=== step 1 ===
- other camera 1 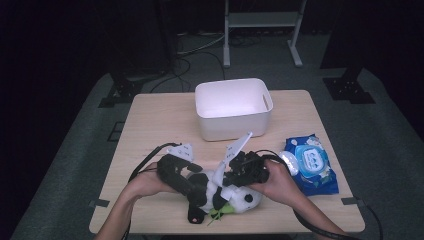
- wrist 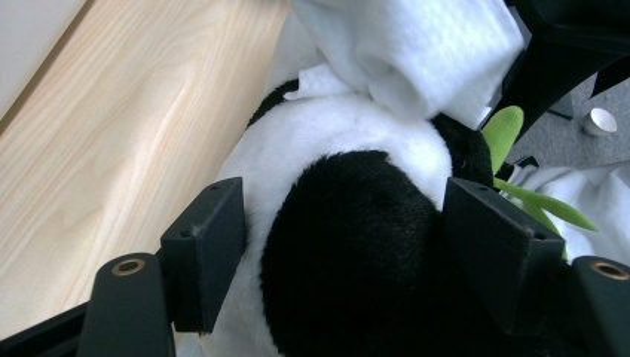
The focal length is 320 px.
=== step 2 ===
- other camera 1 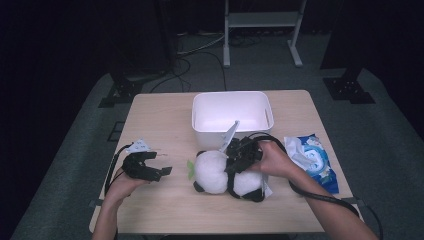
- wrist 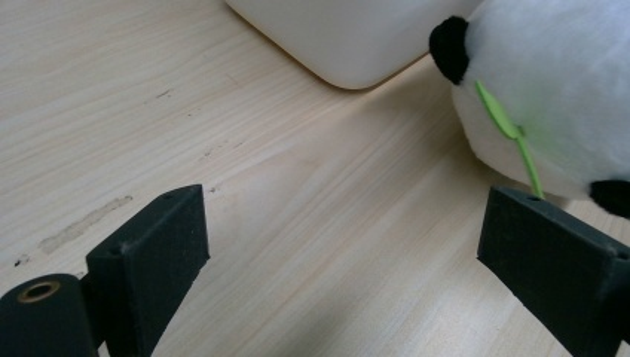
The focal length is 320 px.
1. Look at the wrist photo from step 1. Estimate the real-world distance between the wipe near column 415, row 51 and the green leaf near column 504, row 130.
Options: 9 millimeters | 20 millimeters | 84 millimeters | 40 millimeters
84 millimeters
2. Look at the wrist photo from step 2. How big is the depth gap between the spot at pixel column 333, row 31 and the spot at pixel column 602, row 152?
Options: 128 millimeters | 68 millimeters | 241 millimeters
68 millimeters
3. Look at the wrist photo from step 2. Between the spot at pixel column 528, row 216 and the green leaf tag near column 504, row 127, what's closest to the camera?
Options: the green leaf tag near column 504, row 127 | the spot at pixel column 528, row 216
the spot at pixel column 528, row 216
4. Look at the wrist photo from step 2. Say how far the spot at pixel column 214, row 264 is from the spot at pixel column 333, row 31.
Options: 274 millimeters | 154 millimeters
154 millimeters
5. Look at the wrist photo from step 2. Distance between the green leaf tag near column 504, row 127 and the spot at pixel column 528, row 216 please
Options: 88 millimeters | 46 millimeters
88 millimeters
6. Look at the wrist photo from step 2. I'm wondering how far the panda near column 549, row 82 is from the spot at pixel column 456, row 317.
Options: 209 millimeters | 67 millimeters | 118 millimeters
118 millimeters
